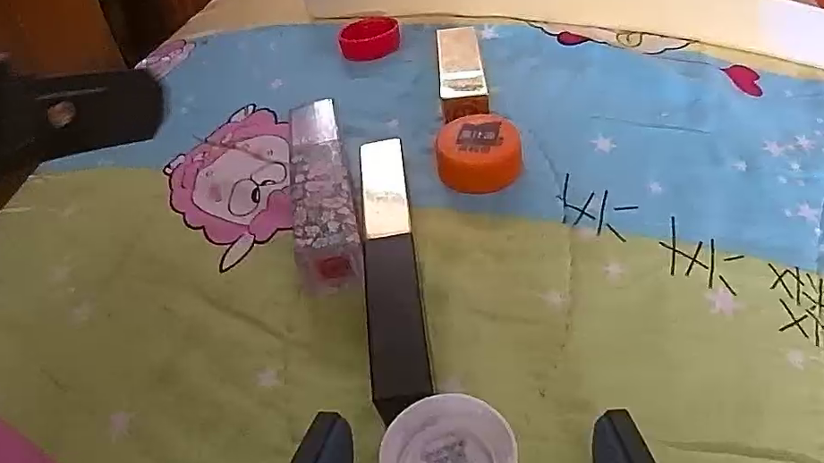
If a photographer sorted just the red cap seen at <370, 37> and the white cap seen at <449, 453> into near and far layers, would the red cap seen at <370, 37> go in the foreground or the background?
the background
Sweeping a ruler's edge top-to-bottom across the picture, which object does it meet first, the white cap seen at <449, 453> or the orange cap seen at <479, 150>?
the orange cap
